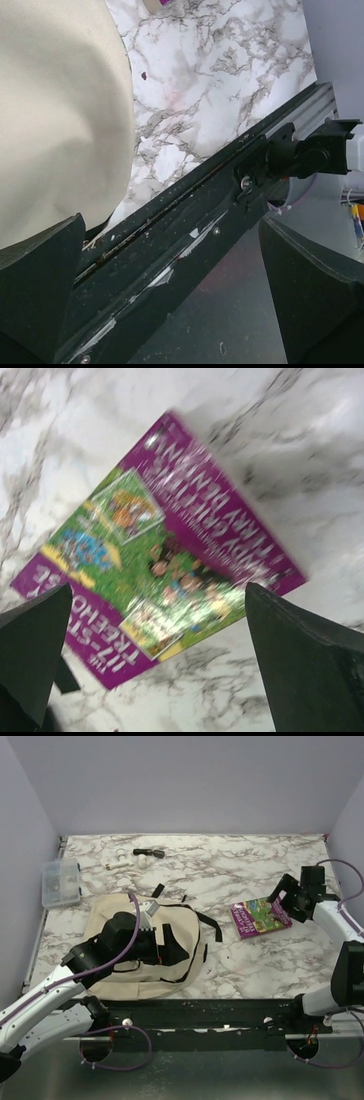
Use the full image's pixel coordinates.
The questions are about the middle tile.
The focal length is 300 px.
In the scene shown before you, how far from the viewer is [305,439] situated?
7.05 inches

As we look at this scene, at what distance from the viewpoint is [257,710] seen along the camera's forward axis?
241 millimetres

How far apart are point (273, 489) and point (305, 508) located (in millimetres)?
23

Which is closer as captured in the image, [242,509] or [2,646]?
[2,646]

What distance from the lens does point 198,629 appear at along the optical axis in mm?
209

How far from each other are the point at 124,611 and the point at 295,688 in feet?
0.511

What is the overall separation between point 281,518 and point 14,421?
0.227 m

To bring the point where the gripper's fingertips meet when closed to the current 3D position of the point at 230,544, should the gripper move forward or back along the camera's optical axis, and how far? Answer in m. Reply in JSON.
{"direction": "forward", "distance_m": 0.036}

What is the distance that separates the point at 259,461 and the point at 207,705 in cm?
20.4

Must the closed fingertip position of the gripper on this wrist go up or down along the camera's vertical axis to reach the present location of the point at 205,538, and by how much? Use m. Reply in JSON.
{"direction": "up", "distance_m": 0.028}

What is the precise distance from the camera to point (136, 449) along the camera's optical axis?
18.2 cm

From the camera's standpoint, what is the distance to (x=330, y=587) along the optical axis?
19.7cm

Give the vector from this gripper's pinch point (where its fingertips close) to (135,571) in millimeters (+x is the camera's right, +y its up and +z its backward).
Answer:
(-21, 5, -63)

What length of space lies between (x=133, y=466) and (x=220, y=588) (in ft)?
0.317

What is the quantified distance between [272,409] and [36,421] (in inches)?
7.16

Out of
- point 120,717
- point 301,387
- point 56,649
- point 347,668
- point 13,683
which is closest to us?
point 347,668

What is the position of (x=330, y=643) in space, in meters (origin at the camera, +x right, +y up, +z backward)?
(0.037, -0.024, -0.076)

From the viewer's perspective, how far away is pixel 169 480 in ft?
0.602

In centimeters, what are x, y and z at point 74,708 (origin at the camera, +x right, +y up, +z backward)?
(-11.8, -17.3, -31.7)

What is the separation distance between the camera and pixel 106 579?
22.1 centimetres

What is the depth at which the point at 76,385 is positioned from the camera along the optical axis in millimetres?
215

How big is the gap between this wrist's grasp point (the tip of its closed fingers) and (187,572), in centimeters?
5.4

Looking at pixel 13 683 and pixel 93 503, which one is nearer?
pixel 13 683

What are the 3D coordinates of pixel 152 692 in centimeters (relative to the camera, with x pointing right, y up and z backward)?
(-2.7, -13.3, -27.3)

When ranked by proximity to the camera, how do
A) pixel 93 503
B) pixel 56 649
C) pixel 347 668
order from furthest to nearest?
pixel 93 503 → pixel 56 649 → pixel 347 668

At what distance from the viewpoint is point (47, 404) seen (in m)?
0.227

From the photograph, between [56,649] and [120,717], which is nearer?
[56,649]
